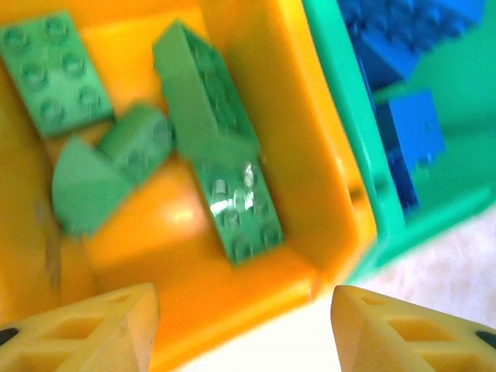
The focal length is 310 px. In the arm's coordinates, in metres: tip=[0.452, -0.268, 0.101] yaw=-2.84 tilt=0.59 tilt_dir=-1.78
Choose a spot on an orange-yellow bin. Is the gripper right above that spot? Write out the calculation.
Orange-yellow bin: at (160, 240)
Going straight down, the gripper lands at: (203, 260)
Offset right in the picture ≈ -0.022 m
Offset up in the picture ≈ 0.010 m
Picture right, in the arm's axes = (cos(yaw), sin(yaw)) = (cos(-2.84), sin(-2.84)) = (-0.955, -0.297)
Picture up, in the arm's axes = (-sin(yaw), cos(yaw)) = (0.297, -0.955)
Move = offset right × picture right + offset up × picture up = -0.022 × (-0.955, -0.297) + 0.010 × (0.297, -0.955) = (0.024, -0.003) m
New position = tip + move = (0.452, -0.268) + (0.024, -0.003) = (0.476, -0.271) m
Distance to move = √(0.024² + (-0.003)²) = 0.024 m
Lined up (within 0.02 m)? 0.024 ≥ 0.02, so no
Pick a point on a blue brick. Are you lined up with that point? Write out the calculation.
Blue brick: at (408, 124)
Going straight down, the gripper lands at: (203, 260)
Offset right in the picture ≈ 0.109 m
Offset up in the picture ≈ 0.074 m
Picture right, in the arm's axes = (cos(yaw), sin(yaw)) = (cos(-2.84), sin(-2.84)) = (-0.955, -0.297)
Picture up, in the arm's axes = (-sin(yaw), cos(yaw)) = (0.297, -0.955)
Move = offset right × picture right + offset up × picture up = 0.109 × (-0.955, -0.297) + 0.074 × (0.297, -0.955) = (-0.082, -0.103) m
New position = tip + move = (0.452, -0.268) + (-0.082, -0.103) = (0.370, -0.371) m
Distance to move = √((-0.082)² + (-0.103)²) = 0.132 m
Lined up (within 0.02 m)? 0.132 ≥ 0.02, so no
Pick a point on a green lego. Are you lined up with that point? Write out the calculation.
Green lego: at (52, 71)
Going straight down, the gripper lands at: (203, 260)
Offset right in the picture ≈ -0.070 m
Offset up in the picture ≈ 0.086 m
Picture right, in the arm's axes = (cos(yaw), sin(yaw)) = (cos(-2.84), sin(-2.84)) = (-0.955, -0.297)
Picture up, in the arm's axes = (-sin(yaw), cos(yaw)) = (0.297, -0.955)
Move = offset right × picture right + offset up × picture up = -0.070 × (-0.955, -0.297) + 0.086 × (0.297, -0.955) = (0.092, -0.061) m
New position = tip + move = (0.452, -0.268) + (0.092, -0.061) = (0.544, -0.329) m
Distance to move = √(0.092² + (-0.061)²) = 0.110 m
Lined up (within 0.02 m)? 0.110 ≥ 0.02, so no
